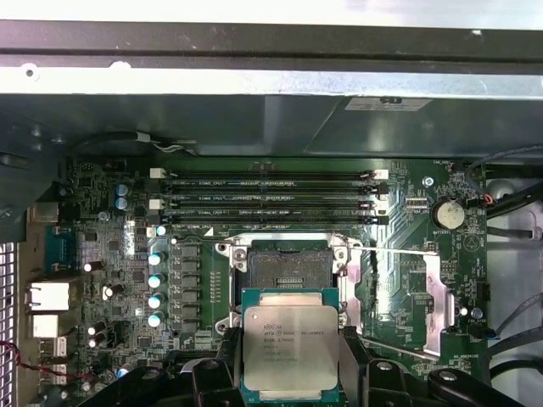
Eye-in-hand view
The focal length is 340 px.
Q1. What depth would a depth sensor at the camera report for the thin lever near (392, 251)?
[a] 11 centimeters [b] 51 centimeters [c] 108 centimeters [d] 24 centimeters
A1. d

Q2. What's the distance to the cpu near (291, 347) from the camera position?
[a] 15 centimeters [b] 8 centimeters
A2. a

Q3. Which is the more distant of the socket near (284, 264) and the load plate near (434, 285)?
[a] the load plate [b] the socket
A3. b

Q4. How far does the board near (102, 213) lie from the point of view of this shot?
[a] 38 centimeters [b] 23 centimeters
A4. b

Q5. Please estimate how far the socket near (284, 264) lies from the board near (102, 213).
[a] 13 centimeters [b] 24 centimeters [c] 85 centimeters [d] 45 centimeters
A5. a

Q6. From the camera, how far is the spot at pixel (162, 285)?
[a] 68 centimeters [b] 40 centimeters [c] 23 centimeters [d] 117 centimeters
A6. c

